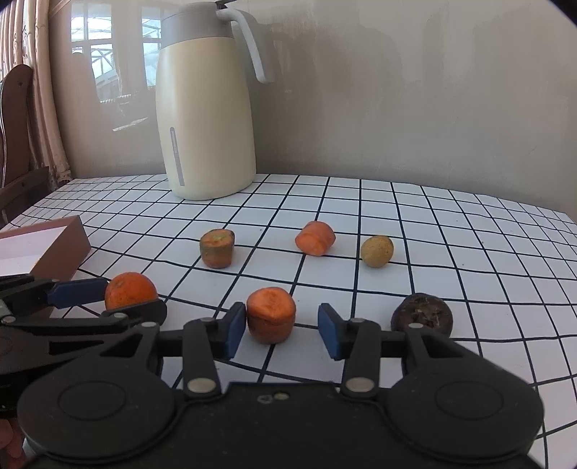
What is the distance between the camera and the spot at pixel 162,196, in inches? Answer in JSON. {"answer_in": 14.8}
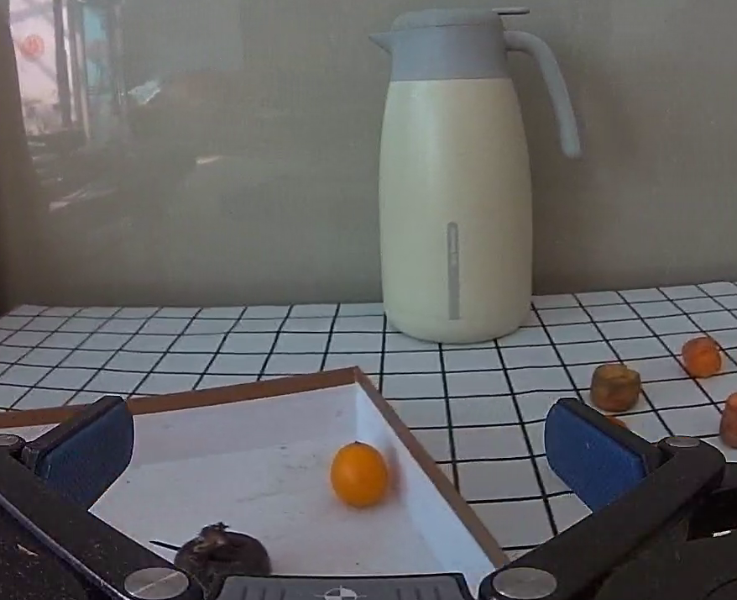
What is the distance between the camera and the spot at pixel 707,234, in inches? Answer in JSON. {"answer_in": 24.3}
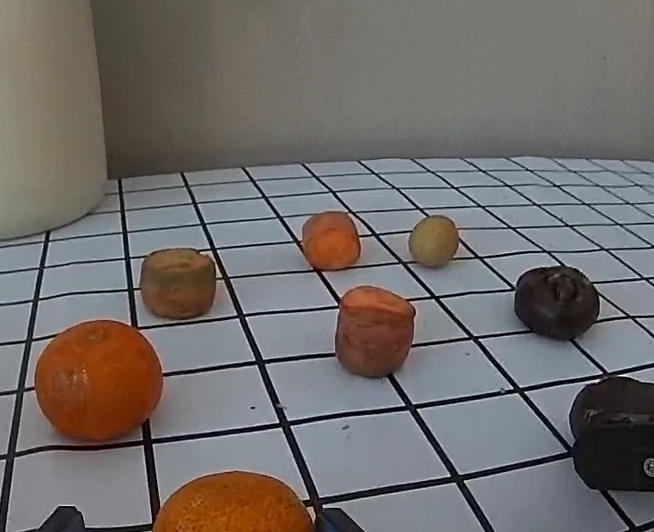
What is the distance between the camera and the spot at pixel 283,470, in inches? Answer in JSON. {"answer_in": 8.0}
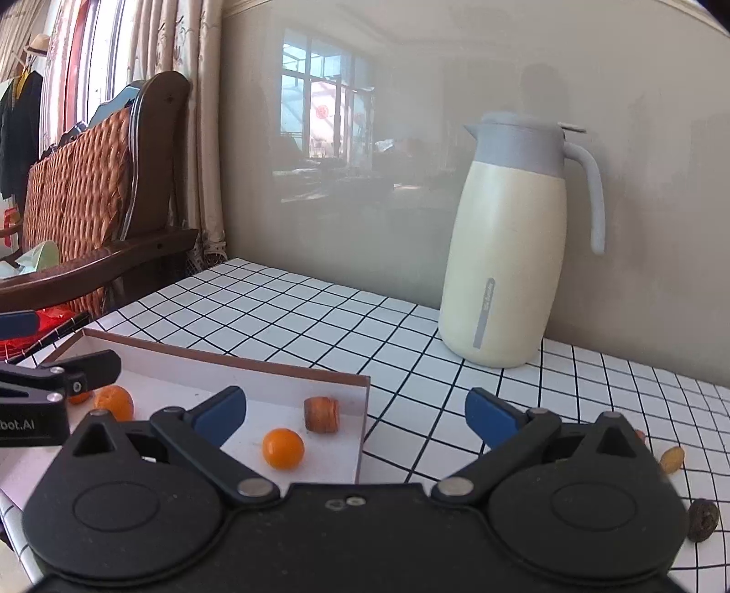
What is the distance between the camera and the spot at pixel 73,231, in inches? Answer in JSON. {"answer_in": 24.7}
